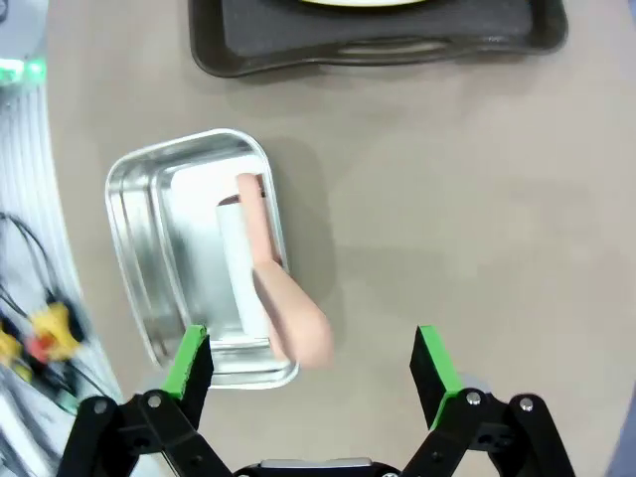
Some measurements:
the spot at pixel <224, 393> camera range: 32.8 centimetres
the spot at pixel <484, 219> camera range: 26.1 centimetres
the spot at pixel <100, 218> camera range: 30.0 centimetres
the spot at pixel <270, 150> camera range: 26.8 centimetres
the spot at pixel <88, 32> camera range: 25.4 centimetres
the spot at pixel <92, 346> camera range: 52.2 centimetres
